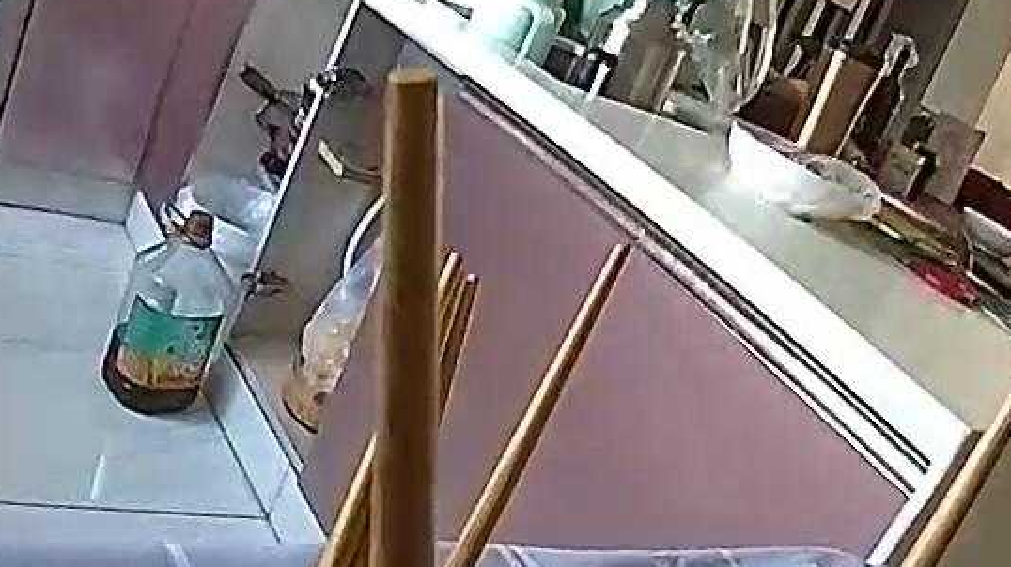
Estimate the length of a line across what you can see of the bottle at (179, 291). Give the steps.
Real span ≈ 35.5 cm
Edge pixels: (143, 411), (205, 210)
Apparent span = sqrt((205 - 143)^2 + (411 - 210)^2) = 210 px
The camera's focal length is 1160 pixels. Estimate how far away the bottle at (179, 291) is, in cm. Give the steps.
Depth = focal length * real span / apparent span = 1160 * 35.5 / 210 = 196.1 cm
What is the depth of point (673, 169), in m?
1.135
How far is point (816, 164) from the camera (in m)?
1.147
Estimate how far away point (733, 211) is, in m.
1.083
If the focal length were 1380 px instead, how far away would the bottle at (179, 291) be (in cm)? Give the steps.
Depth = focal length * real span / apparent span = 1380 * 35.5 / 210 = 233.3 cm
